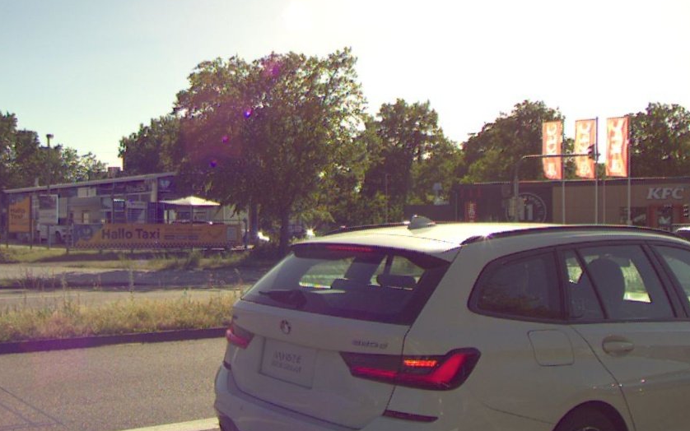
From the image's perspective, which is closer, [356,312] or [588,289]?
[356,312]

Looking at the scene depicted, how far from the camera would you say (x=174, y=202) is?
146 feet

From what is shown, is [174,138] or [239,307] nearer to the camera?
[239,307]

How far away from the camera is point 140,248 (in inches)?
1315

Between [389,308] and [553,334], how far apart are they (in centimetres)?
82

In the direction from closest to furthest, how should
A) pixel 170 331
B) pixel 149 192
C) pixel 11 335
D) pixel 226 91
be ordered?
pixel 11 335, pixel 170 331, pixel 226 91, pixel 149 192

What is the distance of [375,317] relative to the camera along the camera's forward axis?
3526 mm

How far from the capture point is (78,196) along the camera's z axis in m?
49.5

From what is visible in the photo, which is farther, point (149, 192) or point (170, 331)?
point (149, 192)

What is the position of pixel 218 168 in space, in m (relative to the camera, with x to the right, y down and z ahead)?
(-4.74, -1.71, 30.18)

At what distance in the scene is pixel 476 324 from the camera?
12.1 feet

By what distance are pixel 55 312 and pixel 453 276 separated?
6648 mm

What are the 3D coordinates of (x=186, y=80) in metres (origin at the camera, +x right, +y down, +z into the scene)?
(-6.51, -5.37, 32.84)

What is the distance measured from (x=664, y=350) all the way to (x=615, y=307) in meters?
0.29

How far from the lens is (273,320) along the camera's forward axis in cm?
390

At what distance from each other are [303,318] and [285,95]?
28.1 m

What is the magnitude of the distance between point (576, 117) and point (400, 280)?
6023cm

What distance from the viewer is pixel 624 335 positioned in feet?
13.9

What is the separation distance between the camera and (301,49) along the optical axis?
33.5m

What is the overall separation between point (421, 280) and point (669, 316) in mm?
1508

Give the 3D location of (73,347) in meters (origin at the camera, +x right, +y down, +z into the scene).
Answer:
(-2.94, 1.39, 8.46)

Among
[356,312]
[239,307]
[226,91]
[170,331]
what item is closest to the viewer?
[356,312]

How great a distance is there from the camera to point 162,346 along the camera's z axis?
8808mm
